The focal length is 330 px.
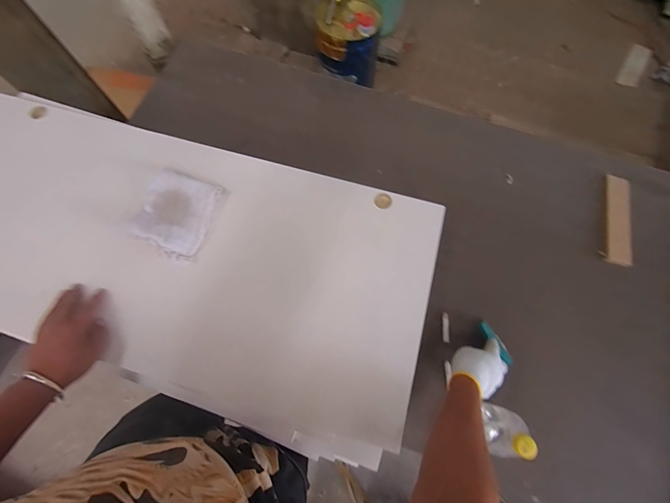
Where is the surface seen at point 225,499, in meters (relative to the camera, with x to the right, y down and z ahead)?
(-0.103, 0.234, 0.310)

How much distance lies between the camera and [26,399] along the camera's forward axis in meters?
0.431

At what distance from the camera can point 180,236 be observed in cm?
58.1

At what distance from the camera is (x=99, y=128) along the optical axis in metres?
0.850

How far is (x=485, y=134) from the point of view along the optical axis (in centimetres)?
93.4

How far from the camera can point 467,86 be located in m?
1.681

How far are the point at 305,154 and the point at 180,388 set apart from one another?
27.50 inches

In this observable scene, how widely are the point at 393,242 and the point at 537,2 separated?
7.810 feet

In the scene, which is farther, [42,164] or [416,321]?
[42,164]

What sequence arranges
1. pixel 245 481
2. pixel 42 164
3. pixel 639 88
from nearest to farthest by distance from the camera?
pixel 245 481, pixel 42 164, pixel 639 88

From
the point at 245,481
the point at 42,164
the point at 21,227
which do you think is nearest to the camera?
the point at 245,481

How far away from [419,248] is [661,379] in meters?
0.651

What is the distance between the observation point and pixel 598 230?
796 millimetres

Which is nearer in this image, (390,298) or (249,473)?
(249,473)

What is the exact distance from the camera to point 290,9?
5.046ft

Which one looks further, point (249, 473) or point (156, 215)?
point (156, 215)

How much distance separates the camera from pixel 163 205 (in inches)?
23.64

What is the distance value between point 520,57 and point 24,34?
1902mm

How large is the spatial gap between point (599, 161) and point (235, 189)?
898mm

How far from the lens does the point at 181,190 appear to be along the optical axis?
61.0cm

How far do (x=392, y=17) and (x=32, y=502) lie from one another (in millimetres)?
1967

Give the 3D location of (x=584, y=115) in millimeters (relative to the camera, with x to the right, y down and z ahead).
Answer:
(1160, -632, 1522)

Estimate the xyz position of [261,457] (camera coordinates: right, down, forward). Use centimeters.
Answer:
(-11.7, 32.8, 52.1)
